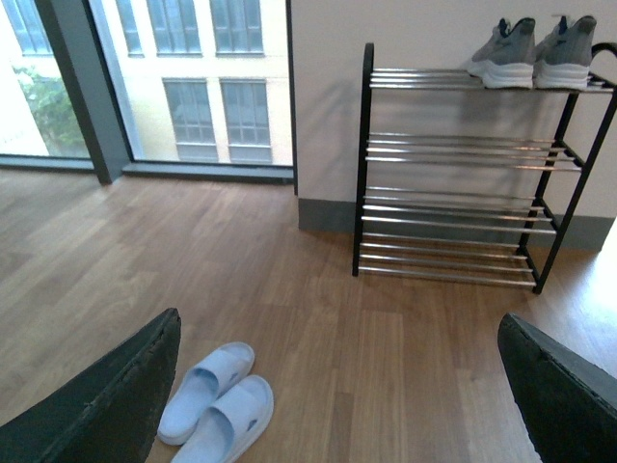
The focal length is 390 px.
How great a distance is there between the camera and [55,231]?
4.036 ft

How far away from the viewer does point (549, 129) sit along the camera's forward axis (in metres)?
0.96

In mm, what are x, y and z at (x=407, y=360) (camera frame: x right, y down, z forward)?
(208, 262, 808)

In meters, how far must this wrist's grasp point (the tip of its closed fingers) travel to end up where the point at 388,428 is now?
0.69

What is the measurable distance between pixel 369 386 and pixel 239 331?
314 mm

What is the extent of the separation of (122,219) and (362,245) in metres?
0.80

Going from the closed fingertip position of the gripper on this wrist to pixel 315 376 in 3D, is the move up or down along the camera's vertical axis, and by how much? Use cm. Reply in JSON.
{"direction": "down", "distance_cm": 26.3}

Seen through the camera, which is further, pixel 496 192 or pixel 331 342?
pixel 496 192

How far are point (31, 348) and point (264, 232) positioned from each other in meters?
0.66

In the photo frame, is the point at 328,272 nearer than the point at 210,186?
Yes

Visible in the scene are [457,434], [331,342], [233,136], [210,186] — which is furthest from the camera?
[233,136]

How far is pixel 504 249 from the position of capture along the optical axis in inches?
45.47

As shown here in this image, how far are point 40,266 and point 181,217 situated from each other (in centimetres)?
42.3

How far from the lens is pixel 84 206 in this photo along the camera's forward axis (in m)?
1.36

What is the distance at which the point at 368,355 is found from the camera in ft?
2.69

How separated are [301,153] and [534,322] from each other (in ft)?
2.43

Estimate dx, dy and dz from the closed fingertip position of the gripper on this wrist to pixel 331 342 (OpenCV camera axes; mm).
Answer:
(42, 213, 746)

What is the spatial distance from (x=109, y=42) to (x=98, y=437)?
6.299ft

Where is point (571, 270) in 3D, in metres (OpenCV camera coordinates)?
(0.728, 0.096, 1.055)

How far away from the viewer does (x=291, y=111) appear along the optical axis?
1044 mm

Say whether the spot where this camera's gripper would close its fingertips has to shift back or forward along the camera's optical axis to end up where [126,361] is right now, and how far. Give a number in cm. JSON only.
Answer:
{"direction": "back", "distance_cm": 2.4}

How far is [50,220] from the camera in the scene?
128.6 centimetres

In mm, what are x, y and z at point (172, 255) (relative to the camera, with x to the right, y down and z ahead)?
(-398, 56, 1119)

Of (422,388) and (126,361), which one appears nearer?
(126,361)

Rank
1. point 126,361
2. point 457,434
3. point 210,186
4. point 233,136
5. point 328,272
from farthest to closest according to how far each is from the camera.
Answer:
point 233,136, point 210,186, point 328,272, point 457,434, point 126,361

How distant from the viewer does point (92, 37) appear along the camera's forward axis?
1.51m

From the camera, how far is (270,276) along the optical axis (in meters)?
1.04
